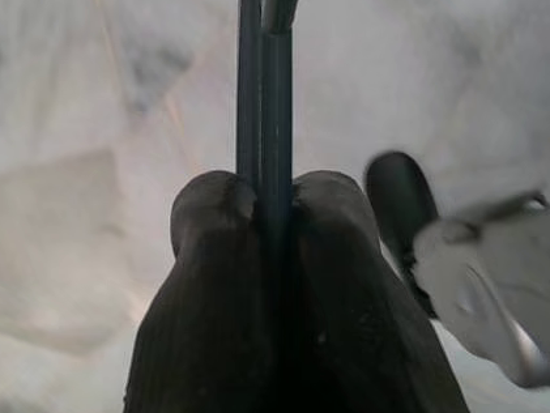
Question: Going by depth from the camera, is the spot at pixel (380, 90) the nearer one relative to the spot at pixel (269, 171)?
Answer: no

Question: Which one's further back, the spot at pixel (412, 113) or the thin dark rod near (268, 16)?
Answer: Probably the spot at pixel (412, 113).

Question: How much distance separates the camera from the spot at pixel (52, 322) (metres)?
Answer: Roughly 0.659 m from the viewpoint.

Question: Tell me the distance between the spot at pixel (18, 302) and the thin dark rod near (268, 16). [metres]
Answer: It's about 0.683 m.

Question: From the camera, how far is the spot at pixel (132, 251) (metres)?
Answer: Roughly 0.642 m.

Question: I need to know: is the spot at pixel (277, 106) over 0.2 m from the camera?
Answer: no

